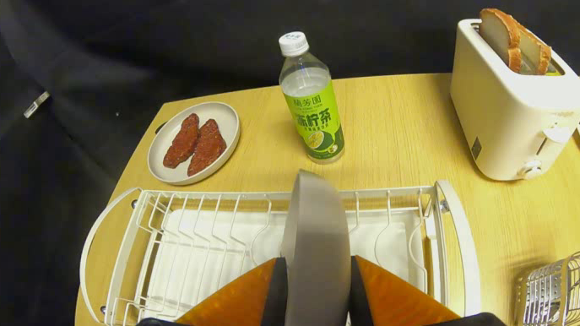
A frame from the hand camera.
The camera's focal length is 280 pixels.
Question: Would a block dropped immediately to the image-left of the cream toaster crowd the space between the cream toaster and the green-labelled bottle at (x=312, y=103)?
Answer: Yes.

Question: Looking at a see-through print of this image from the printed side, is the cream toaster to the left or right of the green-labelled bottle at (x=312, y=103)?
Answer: Right.

